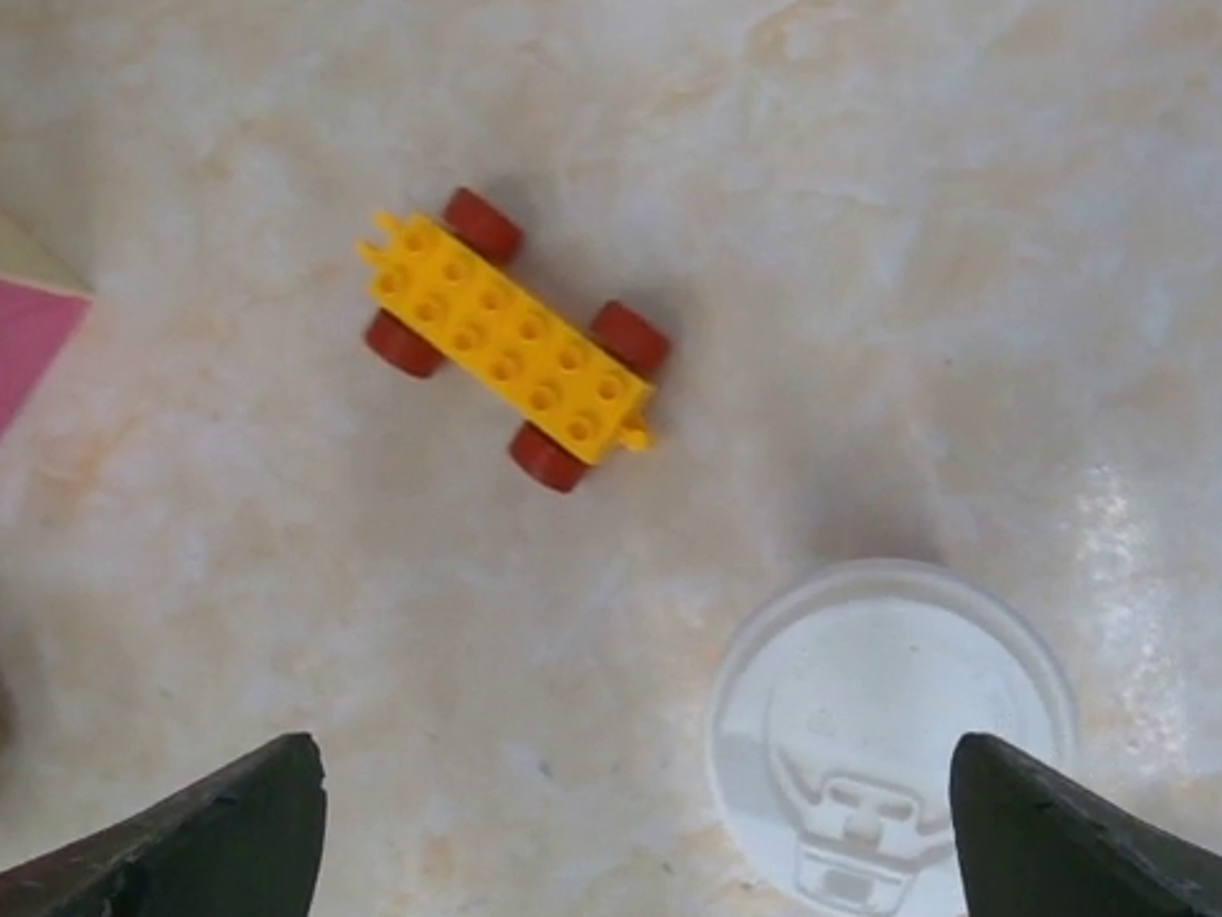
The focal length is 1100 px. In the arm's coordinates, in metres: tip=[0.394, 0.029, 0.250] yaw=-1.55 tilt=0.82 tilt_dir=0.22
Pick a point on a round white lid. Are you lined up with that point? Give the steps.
Round white lid: pixel (885, 661)
Where the gripper would land if lowered vertically: (745, 651)
Error right in the image: about 0.033 m
Error up in the image: about -0.002 m
Image right, in the arm's axes = (cos(yaw), sin(yaw)) = (cos(-1.55), sin(-1.55)) = (0.021, -1.000)
Image up, in the arm's axes = (-sin(yaw), cos(yaw)) = (1.000, 0.021)
Move = error right * image right + error up * image up = 0.033 * (0.021, -1.000) + (-0.002) * (1.000, 0.021) = (-0.001, -0.033) m
Goal = tip + move = (0.394, 0.029) + (-0.001, -0.033) = (0.393, -0.004) m
Distance to move = sqrt((-0.001)^2 + (-0.033)^2) = 0.033 m
Lined up (within 0.02 m)? 0.033 >= 0.02, so no
